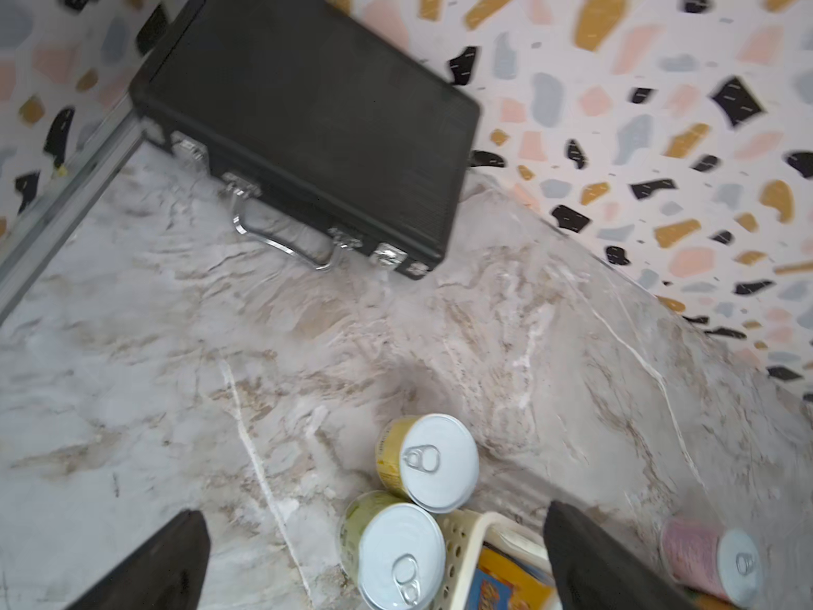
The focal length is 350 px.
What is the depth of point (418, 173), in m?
0.353
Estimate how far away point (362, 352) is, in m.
0.358
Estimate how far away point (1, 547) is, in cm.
23.9
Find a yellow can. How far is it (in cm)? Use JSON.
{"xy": [429, 460], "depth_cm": 29.5}
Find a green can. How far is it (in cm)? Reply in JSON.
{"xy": [398, 553], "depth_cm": 27.0}
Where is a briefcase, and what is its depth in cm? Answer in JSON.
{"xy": [315, 125], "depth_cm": 32.4}
